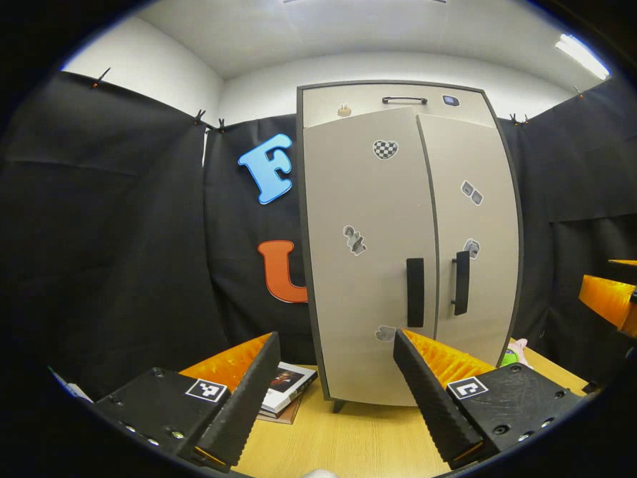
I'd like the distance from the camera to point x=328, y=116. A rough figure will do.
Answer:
462 mm
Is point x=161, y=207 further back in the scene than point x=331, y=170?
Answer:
yes
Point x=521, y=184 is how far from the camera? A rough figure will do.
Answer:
655 mm
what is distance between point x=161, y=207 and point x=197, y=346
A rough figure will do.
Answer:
629 mm
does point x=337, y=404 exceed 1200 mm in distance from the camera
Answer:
no
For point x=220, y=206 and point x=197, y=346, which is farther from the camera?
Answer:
point x=220, y=206
